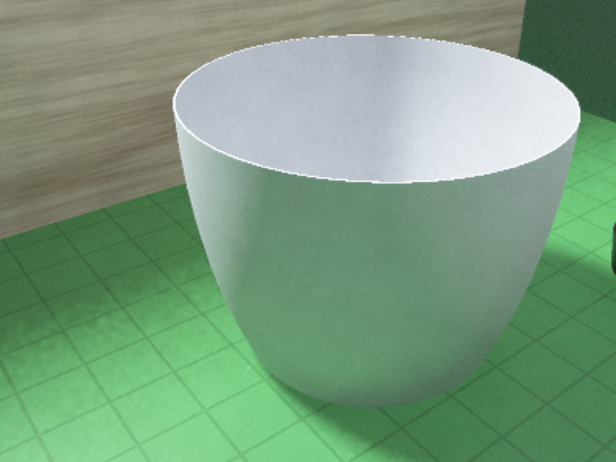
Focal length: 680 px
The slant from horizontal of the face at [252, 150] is 82 degrees.
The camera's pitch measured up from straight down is 58 degrees.
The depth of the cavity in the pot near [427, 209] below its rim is 0.181 m.
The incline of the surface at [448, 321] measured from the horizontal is 81 degrees.
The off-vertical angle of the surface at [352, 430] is 90 degrees.
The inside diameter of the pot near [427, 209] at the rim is 0.257 m.
